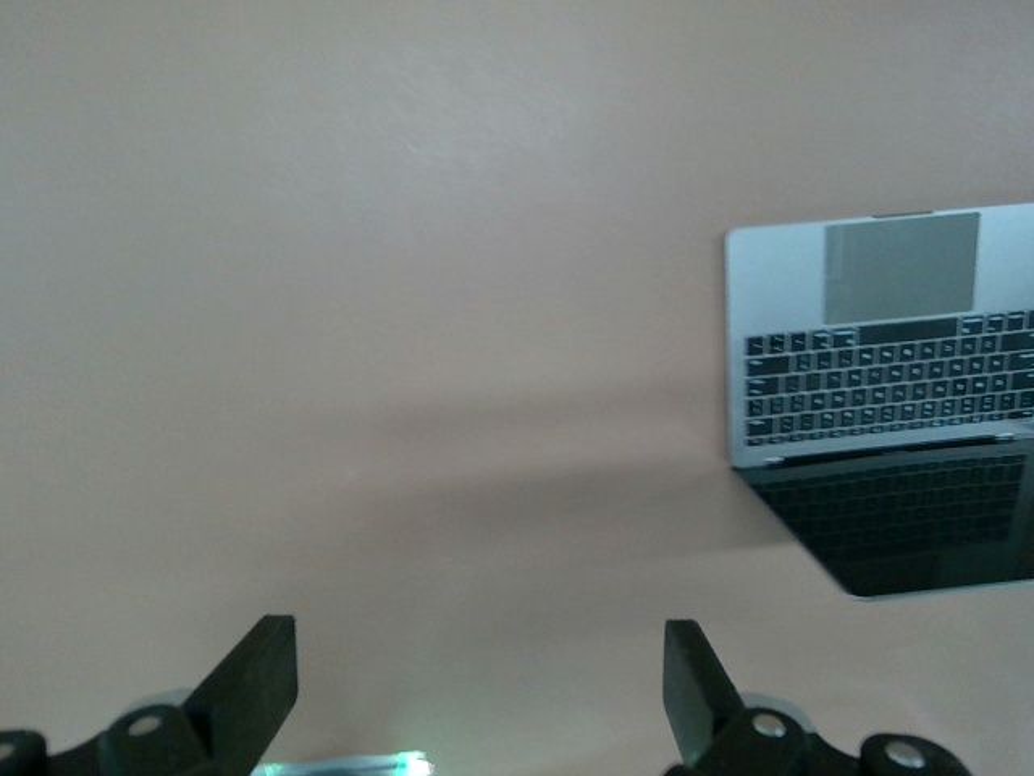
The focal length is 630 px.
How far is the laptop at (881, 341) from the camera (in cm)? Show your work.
Physical size: about 20.7 cm
Edge pixels: (871, 216), (891, 447)
Size in pixels = sqrt((891 - 871)^2 + (447 - 216)^2) = 232 px
Distance = focal length * physical size / size in pixels = 630 * 20.7 / 232 = 56.2 cm
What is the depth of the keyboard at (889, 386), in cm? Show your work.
Physical size: about 9.9 cm
Edge pixels: (884, 324), (894, 430)
Size in pixels = sqrt((894 - 884)^2 + (430 - 324)^2) = 106 px
Distance = focal length * physical size / size in pixels = 630 * 9.9 / 106 = 58.8 cm
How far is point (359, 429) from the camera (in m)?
0.542
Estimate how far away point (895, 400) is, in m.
0.559
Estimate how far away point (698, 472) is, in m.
0.569
